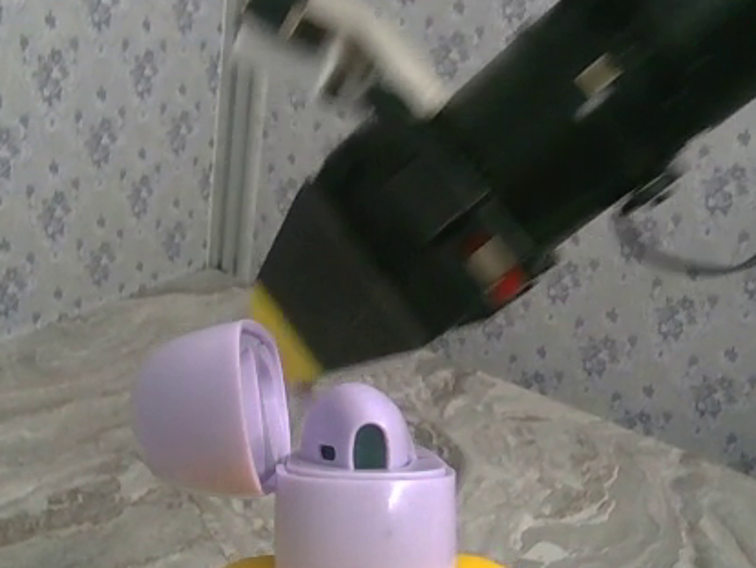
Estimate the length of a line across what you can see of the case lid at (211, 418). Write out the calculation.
Actual span ~ 1.9 cm
Endpoints: (198, 331), (223, 493)
Span in pixels = sqrt((223 - 198)**2 + (493 - 331)**2) = 164 px
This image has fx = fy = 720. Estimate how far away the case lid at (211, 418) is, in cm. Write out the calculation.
Distance from the camera = focal length * actual span / span in pixels = 720 * 1.9 / 164 = 8.3 cm
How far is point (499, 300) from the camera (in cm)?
19.2
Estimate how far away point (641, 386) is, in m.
0.740
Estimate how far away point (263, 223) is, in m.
0.917
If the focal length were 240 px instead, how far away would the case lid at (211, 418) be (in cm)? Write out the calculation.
Distance from the camera = focal length * actual span / span in pixels = 240 * 1.9 / 164 = 2.8 cm
